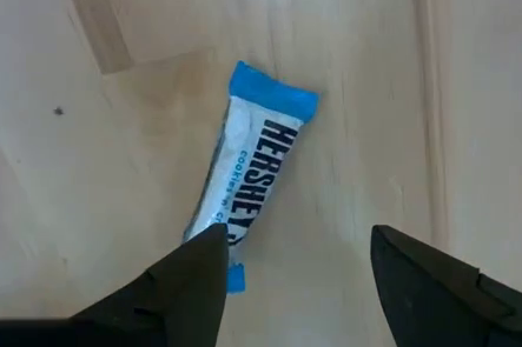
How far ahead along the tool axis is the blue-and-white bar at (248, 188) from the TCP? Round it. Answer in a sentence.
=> The forward distance from the fingertips along the tool axis to the blue-and-white bar at (248, 188) is 0.04 m.
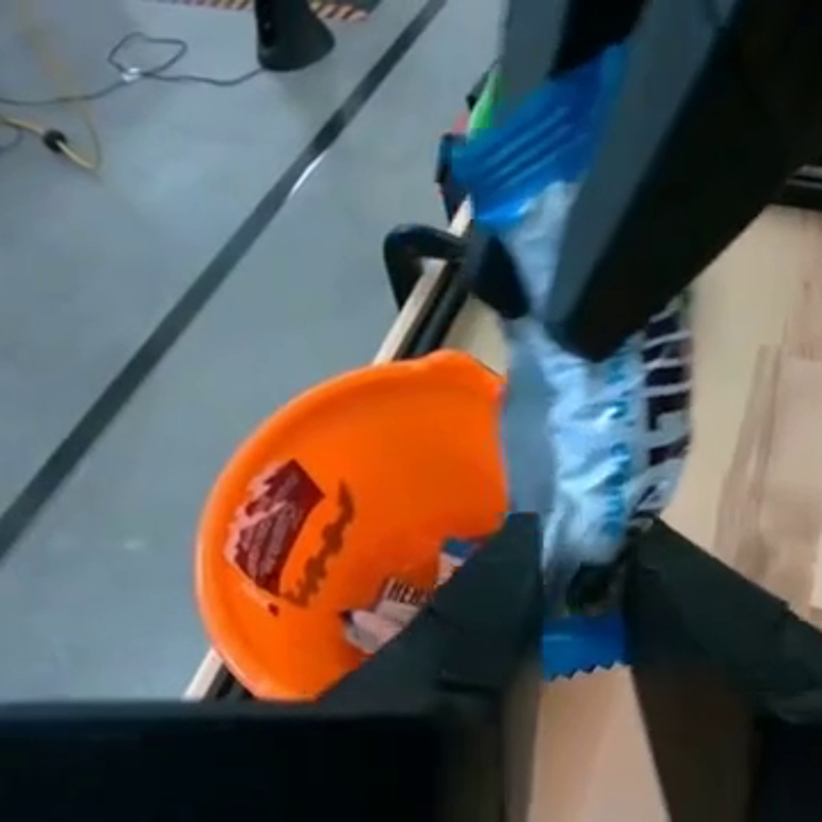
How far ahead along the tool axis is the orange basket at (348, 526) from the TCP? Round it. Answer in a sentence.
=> The forward distance from the fingertips along the tool axis to the orange basket at (348, 526) is 0.26 m.
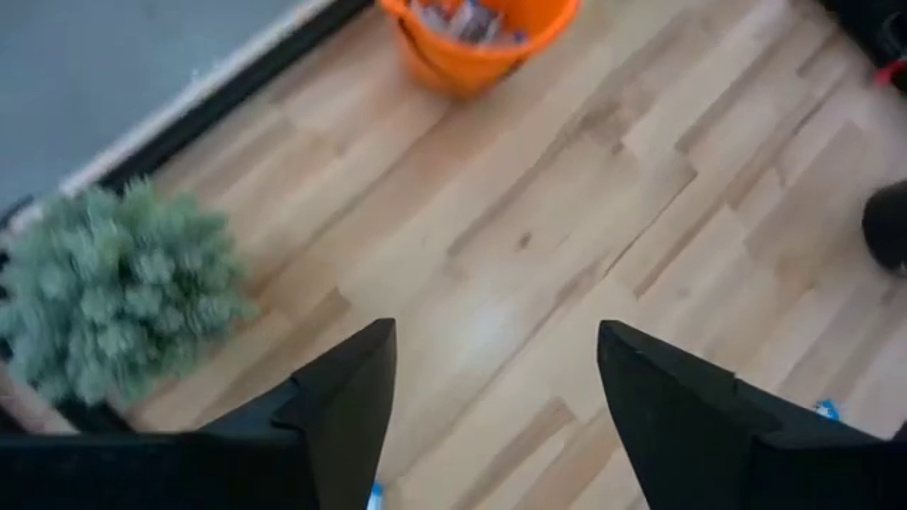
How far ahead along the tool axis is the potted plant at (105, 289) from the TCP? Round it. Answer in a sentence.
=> The forward distance from the fingertips along the tool axis to the potted plant at (105, 289) is 0.15 m.
